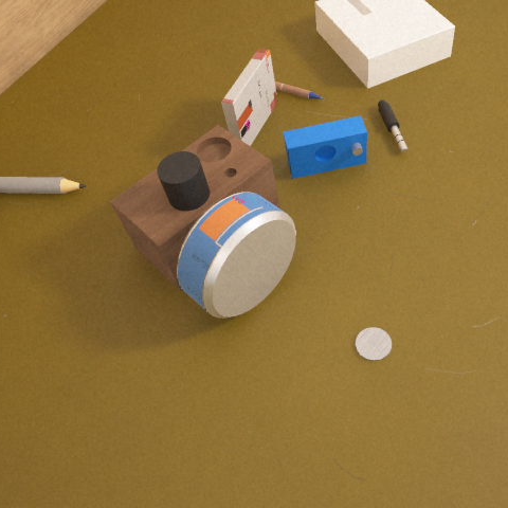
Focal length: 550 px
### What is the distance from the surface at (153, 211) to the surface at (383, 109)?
Approximately 23.2 cm

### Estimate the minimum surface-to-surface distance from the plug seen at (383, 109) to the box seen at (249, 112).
Approximately 9.6 cm

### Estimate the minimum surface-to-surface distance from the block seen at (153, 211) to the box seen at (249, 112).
Approximately 2.6 cm

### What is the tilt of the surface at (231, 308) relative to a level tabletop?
Approximately 90 deg

